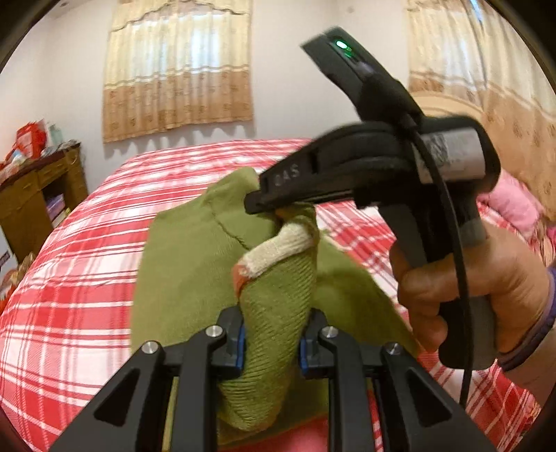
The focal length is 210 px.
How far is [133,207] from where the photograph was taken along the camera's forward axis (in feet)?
1.280

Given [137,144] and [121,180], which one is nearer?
[121,180]

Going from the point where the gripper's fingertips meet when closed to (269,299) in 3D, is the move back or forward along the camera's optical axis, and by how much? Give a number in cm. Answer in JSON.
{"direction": "back", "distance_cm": 4.5}

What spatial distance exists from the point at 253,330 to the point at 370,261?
0.237 meters

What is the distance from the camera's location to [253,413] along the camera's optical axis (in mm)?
66

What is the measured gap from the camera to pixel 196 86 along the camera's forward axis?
1.448m

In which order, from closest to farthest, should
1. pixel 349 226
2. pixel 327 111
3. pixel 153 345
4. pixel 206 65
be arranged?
pixel 153 345, pixel 349 226, pixel 206 65, pixel 327 111

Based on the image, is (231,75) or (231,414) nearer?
(231,414)

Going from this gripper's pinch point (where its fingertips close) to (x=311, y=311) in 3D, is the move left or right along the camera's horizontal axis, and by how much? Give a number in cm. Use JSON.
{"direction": "right", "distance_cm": 1.9}

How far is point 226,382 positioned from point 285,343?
0.029 meters

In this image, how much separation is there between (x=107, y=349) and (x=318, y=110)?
7.971ft

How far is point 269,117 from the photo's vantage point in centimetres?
186.9

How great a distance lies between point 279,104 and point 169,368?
7.308 ft

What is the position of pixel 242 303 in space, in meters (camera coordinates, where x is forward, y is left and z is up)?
(0.088, 0.012, -0.029)

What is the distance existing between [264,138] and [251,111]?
0.328 metres

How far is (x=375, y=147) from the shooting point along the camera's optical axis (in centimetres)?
6.4

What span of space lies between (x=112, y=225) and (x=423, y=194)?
443 millimetres

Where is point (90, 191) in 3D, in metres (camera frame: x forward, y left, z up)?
(1.540, 1.823, 0.460)

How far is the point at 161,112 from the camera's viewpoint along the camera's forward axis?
144.8cm

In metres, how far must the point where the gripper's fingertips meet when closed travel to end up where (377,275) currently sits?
0.178

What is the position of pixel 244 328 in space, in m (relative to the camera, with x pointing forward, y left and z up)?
(0.084, 0.011, -0.038)

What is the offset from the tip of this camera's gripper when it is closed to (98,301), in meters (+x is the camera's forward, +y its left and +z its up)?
(0.051, 0.204, -0.042)

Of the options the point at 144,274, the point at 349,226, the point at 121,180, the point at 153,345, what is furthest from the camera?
the point at 121,180

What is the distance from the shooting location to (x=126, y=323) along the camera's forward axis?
0.541 feet

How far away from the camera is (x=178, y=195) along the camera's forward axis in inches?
17.43

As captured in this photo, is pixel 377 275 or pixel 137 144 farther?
pixel 137 144

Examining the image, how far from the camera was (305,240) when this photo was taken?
9.9 cm
